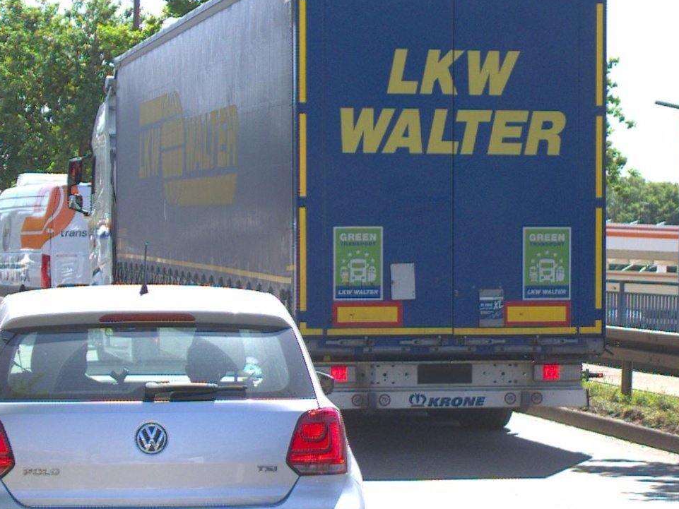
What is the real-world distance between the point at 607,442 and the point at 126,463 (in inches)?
492

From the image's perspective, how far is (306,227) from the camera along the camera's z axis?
19.5 metres

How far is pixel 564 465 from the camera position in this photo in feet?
61.7

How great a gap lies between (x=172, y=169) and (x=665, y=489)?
1297 cm

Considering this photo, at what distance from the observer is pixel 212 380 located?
8.83 metres

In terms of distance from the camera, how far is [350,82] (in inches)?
751

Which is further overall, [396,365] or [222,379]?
[396,365]

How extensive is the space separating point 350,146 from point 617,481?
353 centimetres

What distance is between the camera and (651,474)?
18139 mm

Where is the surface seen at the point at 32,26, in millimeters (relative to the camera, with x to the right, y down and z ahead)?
(-8264, -6106, 65133)

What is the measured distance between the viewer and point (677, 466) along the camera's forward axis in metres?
18.6

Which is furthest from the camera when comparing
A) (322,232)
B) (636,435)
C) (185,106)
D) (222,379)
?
(185,106)

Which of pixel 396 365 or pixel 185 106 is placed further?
pixel 185 106

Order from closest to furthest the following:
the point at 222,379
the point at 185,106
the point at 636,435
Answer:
1. the point at 222,379
2. the point at 636,435
3. the point at 185,106

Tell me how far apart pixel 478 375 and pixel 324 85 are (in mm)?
2654

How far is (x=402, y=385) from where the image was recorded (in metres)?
19.5

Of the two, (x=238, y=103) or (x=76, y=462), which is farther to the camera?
(x=238, y=103)

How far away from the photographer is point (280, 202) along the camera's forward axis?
20769 millimetres

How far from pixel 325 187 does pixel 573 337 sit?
2.36 meters

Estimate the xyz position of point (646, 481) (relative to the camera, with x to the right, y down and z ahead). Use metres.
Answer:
(2.20, 1.62, 17.46)

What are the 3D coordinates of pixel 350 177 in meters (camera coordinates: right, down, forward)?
(0.09, -0.60, 19.13)

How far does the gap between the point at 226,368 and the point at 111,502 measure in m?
0.77

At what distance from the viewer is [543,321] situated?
63.7ft
